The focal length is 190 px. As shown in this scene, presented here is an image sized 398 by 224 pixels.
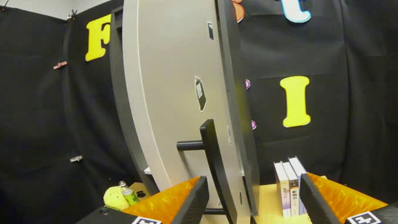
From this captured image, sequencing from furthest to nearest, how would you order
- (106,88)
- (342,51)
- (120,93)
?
(106,88) > (342,51) > (120,93)

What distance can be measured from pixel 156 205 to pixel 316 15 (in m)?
1.117

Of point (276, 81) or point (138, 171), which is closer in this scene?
point (138, 171)

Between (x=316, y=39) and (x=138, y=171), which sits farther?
(x=316, y=39)

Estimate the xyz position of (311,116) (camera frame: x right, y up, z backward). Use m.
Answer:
(0.586, -0.038, -0.891)

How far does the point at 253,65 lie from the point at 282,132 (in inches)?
17.34

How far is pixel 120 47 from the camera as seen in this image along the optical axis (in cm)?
58.7

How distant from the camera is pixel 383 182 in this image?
55.5 cm

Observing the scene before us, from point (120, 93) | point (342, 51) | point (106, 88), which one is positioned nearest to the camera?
point (120, 93)

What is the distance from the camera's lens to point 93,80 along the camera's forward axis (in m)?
0.985

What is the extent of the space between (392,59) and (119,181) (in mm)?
1615

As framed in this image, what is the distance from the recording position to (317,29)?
78.0 centimetres

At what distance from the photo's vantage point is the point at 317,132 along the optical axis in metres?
0.900

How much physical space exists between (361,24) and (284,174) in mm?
861

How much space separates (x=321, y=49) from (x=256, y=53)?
348 mm

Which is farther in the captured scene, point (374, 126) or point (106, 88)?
point (106, 88)

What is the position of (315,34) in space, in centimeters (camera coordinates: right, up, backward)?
(58.0, 46.4, -79.3)

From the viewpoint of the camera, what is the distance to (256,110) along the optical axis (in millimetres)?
962

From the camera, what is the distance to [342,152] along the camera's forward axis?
2.853 ft

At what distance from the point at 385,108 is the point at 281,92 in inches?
20.97

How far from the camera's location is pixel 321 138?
900 mm

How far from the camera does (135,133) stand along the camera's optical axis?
0.624 meters

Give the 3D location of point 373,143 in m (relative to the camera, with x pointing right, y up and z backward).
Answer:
(0.802, -0.205, -0.631)
